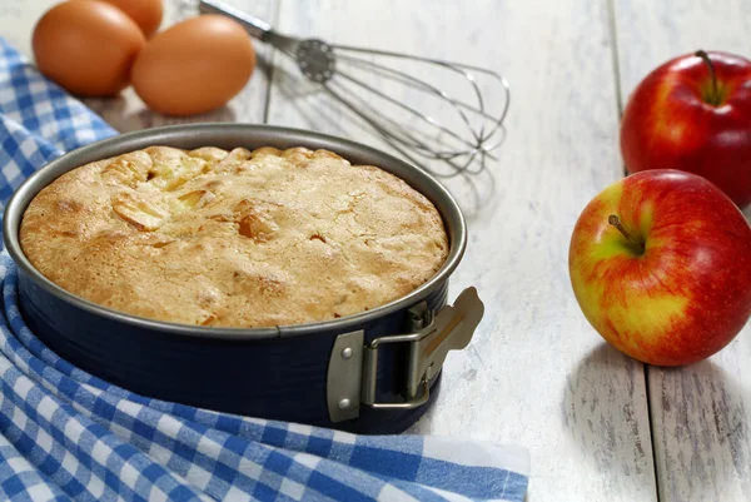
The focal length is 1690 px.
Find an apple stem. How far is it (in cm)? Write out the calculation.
Pixel: (711, 75)
Endpoints: (702, 50), (717, 104)
Apparent size = sqrt((717 - 702)^2 + (104 - 50)^2) = 56 px
True size: about 2.5 cm
Depth = focal length * true size / apparent size = 1690 * 2.5 / 56 = 75.4 cm
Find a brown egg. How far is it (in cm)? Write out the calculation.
Pixel: (194, 65)
Endpoints: (135, 90), (250, 41)
Apparent size = sqrt((250 - 135)^2 + (90 - 41)^2) = 125 px
True size: about 5.9 cm
Depth = focal length * true size / apparent size = 1690 * 5.9 / 125 = 79.8 cm
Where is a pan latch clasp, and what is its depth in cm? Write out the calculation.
Pixel: (419, 357)
Endpoints: (327, 399), (483, 307)
Apparent size = sqrt((483 - 327)^2 + (399 - 307)^2) = 181 px
True size: about 6.5 cm
Depth = focal length * true size / apparent size = 1690 * 6.5 / 181 = 60.7 cm
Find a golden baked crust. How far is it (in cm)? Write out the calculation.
Pixel: (234, 237)
Endpoints: (20, 229), (444, 240)
Apparent size = sqrt((444 - 20)^2 + (240 - 229)^2) = 424 px
True size: about 15.7 cm
Depth = focal length * true size / apparent size = 1690 * 15.7 / 424 = 62.6 cm
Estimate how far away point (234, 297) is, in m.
0.597
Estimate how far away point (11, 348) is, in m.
0.615
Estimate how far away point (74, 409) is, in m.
0.598
